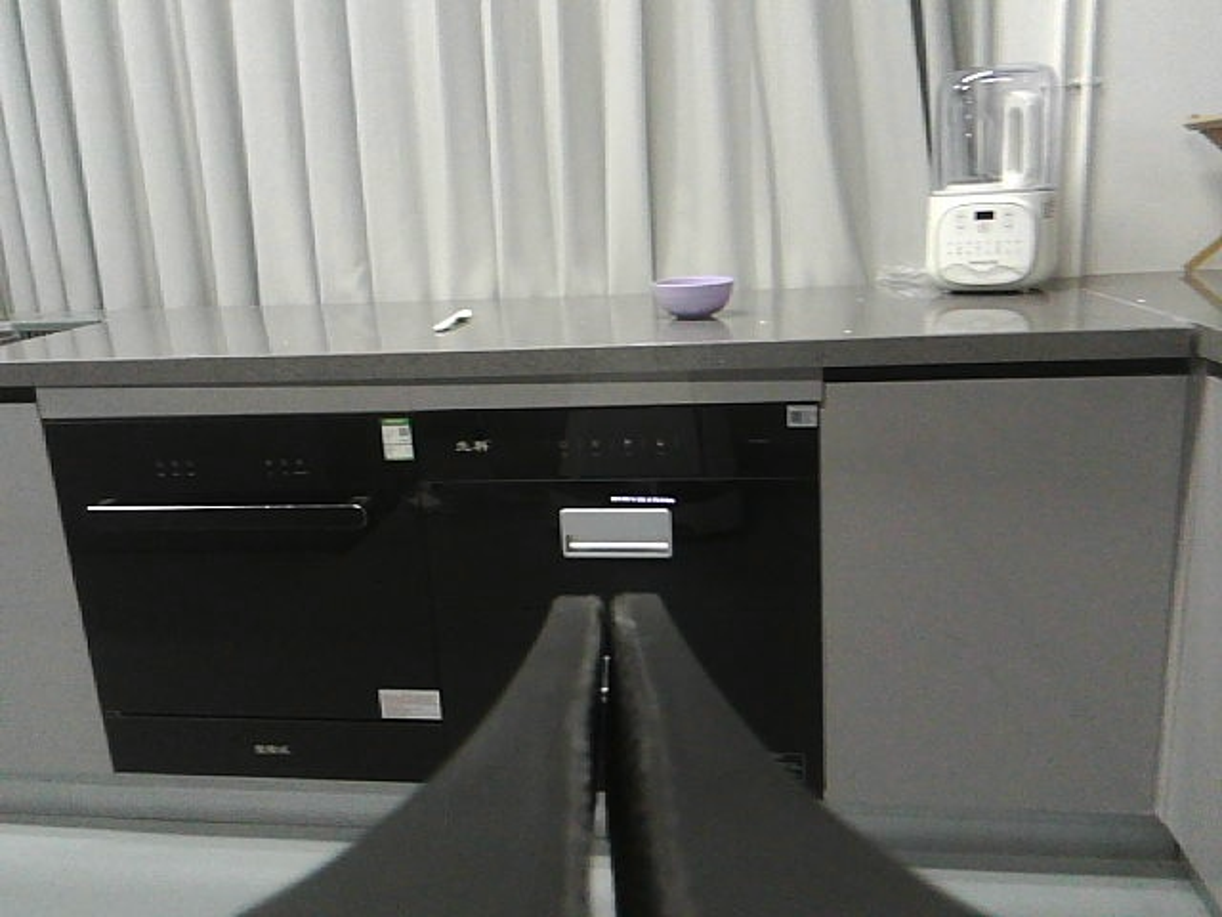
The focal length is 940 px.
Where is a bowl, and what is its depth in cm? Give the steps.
Position in the image: (690, 297)
Edge pixels: (653, 297), (728, 297)
Apparent span = 728 − 653 = 75 px
Physical span ≈ 11.7 cm
Depth = focal length × physical span ÷ apparent span = 940 × 11.7 ÷ 75 = 146.6 cm
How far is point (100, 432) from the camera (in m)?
1.45
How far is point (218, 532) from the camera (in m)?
1.47
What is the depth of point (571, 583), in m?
1.42
